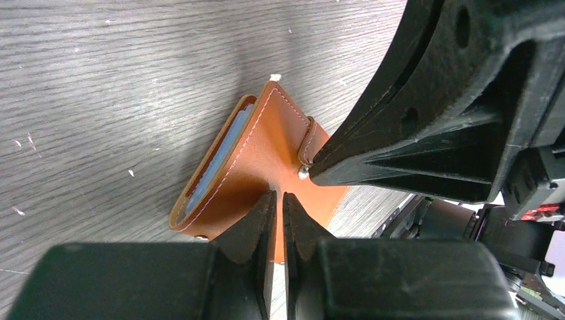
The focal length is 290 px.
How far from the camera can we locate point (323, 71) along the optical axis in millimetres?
179

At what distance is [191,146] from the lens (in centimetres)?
12.8

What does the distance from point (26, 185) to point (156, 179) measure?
0.04m

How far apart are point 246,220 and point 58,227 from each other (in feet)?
0.22

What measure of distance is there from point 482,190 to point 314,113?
0.10m

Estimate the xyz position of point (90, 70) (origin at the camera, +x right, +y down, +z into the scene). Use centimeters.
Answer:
(-6.3, -3.0, 9.4)

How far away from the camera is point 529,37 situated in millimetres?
42

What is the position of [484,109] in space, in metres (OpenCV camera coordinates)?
(0.049, -0.013, 0.070)

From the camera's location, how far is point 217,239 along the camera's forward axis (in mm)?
83

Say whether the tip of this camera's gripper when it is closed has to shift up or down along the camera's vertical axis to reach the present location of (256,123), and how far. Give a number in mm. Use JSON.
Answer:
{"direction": "up", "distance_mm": 35}

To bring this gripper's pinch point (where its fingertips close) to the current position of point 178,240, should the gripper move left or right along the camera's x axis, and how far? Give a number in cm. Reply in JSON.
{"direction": "left", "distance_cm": 4.7}

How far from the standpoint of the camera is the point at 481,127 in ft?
0.30

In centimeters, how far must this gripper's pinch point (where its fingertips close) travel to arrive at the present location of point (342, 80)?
9.7

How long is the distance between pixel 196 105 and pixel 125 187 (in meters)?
0.04

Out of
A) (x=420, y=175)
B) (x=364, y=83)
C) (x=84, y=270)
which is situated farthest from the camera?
(x=364, y=83)

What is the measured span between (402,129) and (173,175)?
9.4cm

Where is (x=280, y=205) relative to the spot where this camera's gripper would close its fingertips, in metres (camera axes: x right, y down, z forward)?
(0.001, 0.006, 0.006)

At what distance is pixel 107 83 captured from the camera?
0.10 meters

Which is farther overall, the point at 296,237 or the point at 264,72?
the point at 264,72

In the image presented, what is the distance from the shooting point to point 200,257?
33 millimetres

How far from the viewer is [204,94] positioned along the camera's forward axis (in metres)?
0.13

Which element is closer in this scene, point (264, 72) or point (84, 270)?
point (84, 270)

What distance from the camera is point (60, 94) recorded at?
90 millimetres

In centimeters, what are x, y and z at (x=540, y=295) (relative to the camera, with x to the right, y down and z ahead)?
(26.1, 13.6, 29.0)

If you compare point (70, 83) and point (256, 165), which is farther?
point (256, 165)

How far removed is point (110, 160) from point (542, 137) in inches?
5.15

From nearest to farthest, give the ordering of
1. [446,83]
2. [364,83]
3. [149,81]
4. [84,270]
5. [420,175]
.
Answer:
[84,270] → [446,83] → [149,81] → [420,175] → [364,83]
